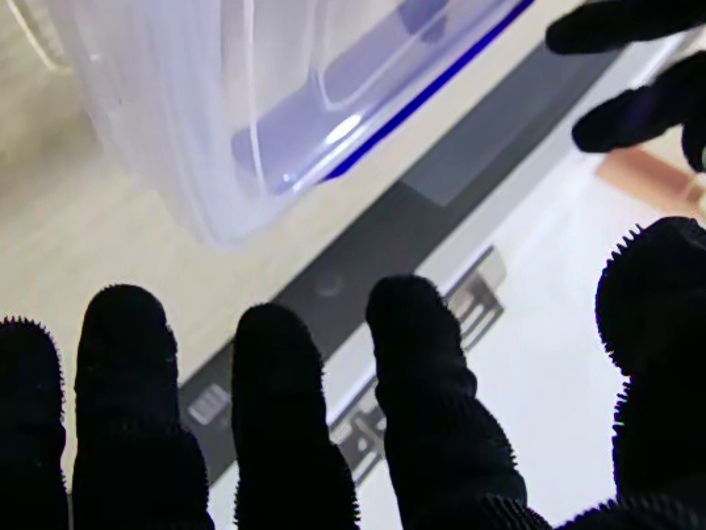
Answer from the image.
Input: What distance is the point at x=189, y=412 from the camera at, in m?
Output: Around 0.509 m.
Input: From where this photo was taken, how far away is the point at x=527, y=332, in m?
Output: I'd say 0.541 m.
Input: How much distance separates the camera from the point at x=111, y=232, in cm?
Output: About 29.1 cm.
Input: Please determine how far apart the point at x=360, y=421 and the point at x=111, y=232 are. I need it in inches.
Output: Just about 10.5 in.
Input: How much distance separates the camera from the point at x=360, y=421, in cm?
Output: The camera is 50.6 cm from the point at x=360, y=421.
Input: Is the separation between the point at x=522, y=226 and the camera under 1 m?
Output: Yes.
